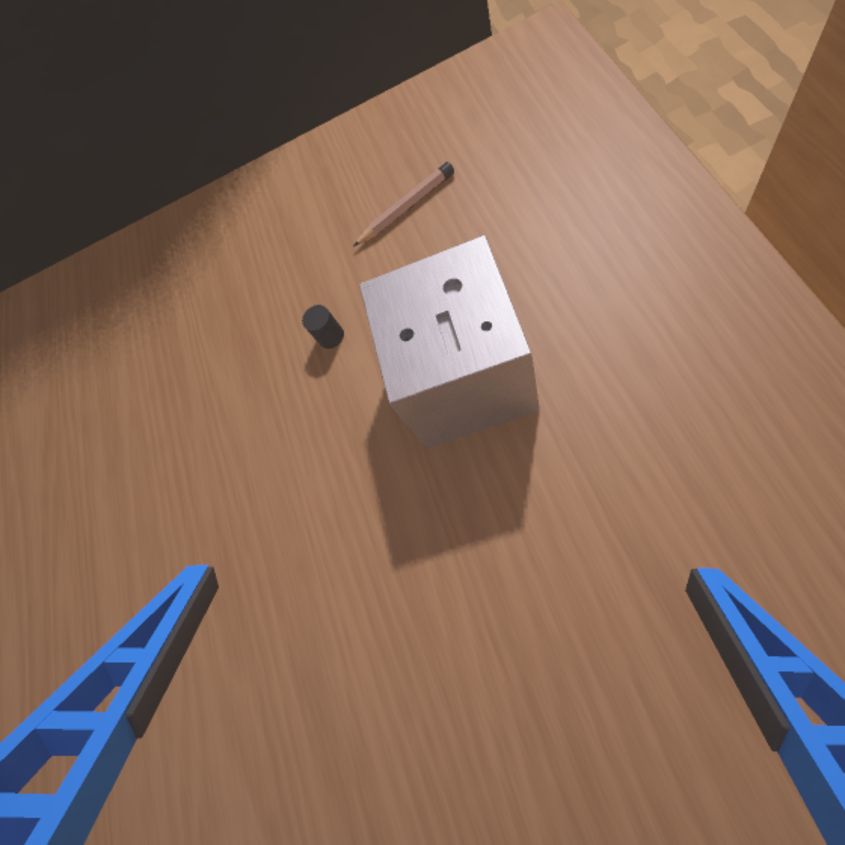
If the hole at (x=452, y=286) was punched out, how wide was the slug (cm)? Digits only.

1.1

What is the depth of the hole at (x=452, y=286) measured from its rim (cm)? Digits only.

0.5

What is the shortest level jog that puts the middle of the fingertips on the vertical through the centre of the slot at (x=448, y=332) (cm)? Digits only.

13.1

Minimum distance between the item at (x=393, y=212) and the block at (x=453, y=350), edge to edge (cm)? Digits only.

9.5

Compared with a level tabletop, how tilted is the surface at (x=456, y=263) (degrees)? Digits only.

0

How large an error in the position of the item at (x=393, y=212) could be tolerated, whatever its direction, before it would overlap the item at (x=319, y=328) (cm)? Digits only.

6.3

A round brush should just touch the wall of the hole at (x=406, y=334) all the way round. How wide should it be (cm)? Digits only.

0.8

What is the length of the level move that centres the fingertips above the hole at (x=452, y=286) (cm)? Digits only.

15.7

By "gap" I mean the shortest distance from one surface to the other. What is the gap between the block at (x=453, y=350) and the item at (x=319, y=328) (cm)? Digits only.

4.3

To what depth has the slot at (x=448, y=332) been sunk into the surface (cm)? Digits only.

0.4

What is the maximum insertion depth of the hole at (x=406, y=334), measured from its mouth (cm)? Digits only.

0.9

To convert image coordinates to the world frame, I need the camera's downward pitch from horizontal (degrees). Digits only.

65

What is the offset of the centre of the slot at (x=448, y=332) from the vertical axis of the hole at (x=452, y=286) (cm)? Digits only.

2.7

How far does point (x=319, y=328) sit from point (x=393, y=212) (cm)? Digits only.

11.3

